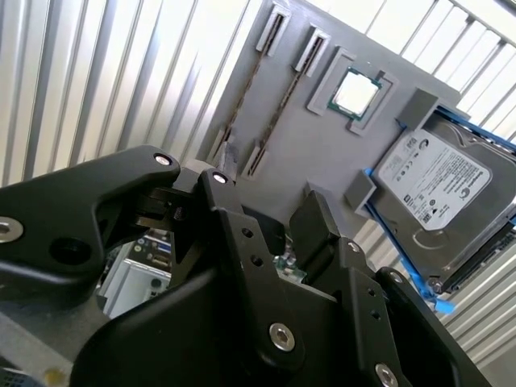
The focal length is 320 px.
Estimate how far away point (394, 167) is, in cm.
29.9
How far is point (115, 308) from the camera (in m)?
0.28
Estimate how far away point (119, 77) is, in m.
0.29
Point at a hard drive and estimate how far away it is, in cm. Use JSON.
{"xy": [439, 189], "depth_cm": 24.2}
